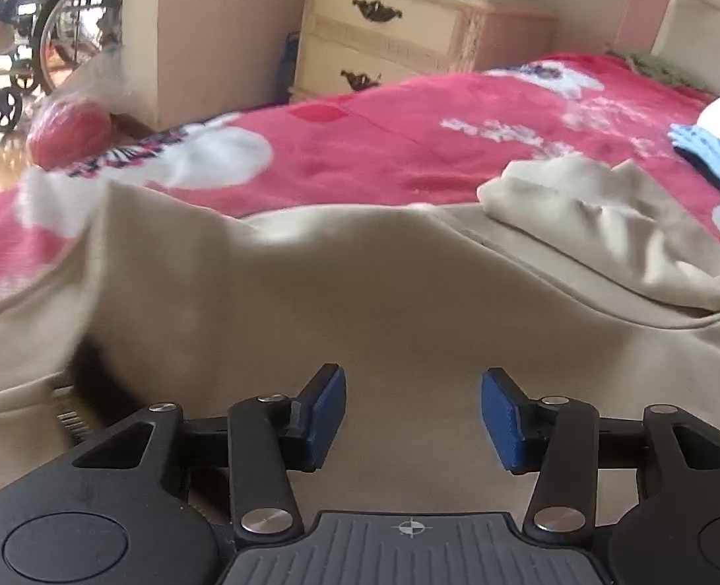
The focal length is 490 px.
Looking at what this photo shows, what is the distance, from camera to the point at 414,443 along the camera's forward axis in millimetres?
172

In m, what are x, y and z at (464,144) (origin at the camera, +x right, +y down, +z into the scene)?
(0.086, -0.123, 0.395)

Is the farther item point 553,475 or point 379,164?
point 379,164

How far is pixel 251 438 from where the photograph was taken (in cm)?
8.9

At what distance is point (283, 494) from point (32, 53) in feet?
5.816

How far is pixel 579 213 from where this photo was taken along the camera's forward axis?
0.288m

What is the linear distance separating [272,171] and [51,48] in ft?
5.062

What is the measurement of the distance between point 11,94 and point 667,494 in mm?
1917

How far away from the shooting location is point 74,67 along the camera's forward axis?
1.342 m

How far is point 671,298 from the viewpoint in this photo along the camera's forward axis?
0.251m

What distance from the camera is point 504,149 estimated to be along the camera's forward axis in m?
0.403

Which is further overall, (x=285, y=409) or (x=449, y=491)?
(x=449, y=491)

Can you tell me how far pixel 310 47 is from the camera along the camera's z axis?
120.7cm

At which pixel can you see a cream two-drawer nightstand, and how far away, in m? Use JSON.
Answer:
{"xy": [392, 26], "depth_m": 1.004}

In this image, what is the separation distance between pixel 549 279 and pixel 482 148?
180 mm

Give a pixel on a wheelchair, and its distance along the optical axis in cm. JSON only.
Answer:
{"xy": [56, 19], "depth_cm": 118.3}

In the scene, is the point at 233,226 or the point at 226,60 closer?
the point at 233,226

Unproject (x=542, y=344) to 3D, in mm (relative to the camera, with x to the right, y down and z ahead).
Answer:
(82, 24, 212)

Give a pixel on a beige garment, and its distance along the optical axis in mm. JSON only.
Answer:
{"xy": [294, 303], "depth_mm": 196}

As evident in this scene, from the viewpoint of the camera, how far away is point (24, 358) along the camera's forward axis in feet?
0.517
